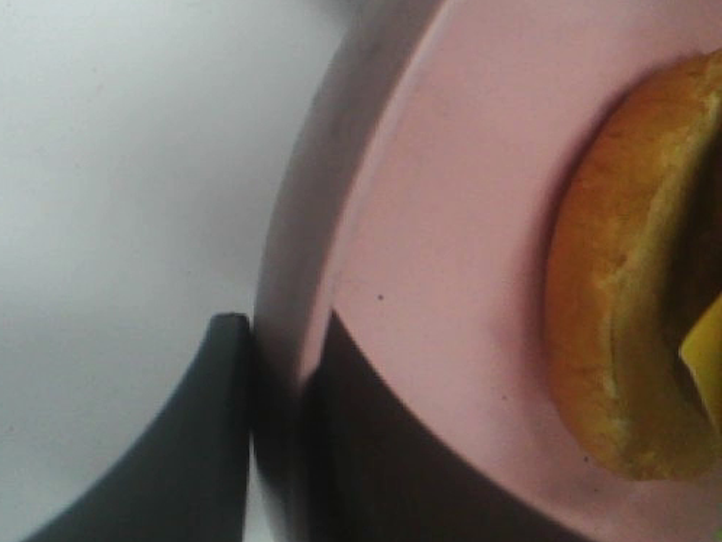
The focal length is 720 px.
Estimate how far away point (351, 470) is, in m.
0.073
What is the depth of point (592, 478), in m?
0.160
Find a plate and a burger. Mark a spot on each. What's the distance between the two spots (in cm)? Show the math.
Plate: pixel (445, 215), depth ~ 13.7 cm
Burger: pixel (635, 319), depth ~ 14.4 cm
Difference in the image plane ~ 4.4 cm
Depth difference = 14.4 - 13.7 = 0.7 cm
Distance = sqrt(difference in the image plane**2 + depth difference**2) = sqrt(4.4**2 + 0.7**2) = 4.5 cm
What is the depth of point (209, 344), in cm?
10.3
